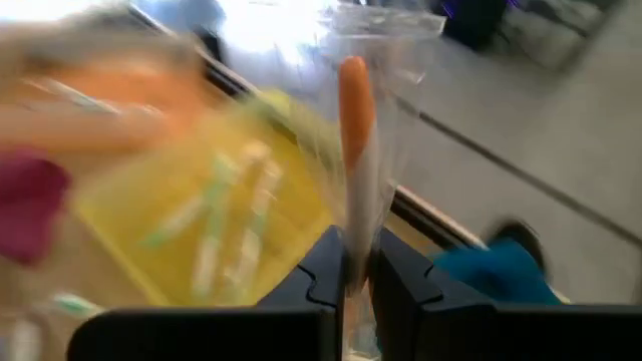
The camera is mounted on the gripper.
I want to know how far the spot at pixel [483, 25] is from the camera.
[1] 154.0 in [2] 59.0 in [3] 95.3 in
[3]
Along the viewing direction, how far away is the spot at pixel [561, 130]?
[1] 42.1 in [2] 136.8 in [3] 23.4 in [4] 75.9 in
[4]
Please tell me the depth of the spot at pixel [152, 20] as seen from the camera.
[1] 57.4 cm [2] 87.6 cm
[1]
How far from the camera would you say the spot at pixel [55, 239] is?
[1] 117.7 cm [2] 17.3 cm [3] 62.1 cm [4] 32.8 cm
[4]
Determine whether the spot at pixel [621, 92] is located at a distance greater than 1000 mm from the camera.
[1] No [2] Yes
[2]
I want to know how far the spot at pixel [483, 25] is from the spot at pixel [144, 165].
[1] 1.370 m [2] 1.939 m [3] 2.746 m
[3]
